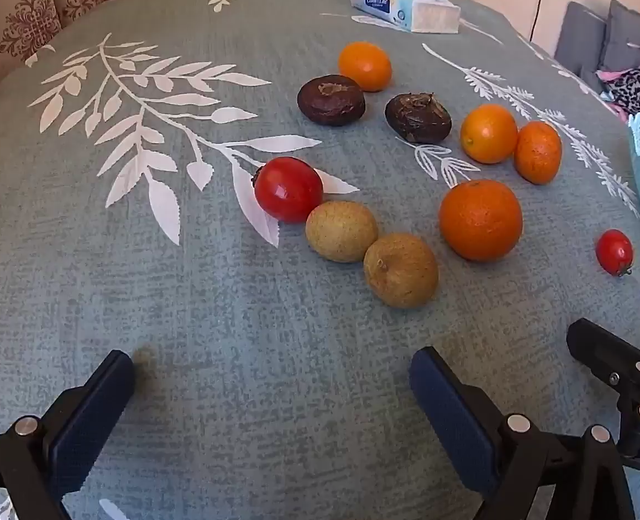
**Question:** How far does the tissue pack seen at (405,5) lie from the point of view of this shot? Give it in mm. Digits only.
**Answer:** 302

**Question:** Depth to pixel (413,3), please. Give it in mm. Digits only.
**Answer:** 294

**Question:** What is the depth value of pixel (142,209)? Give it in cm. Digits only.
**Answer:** 14.6

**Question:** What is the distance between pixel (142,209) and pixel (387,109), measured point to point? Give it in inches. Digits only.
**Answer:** 6.1

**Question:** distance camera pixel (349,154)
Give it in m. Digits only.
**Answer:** 0.182

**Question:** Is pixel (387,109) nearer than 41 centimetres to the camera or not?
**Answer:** Yes.

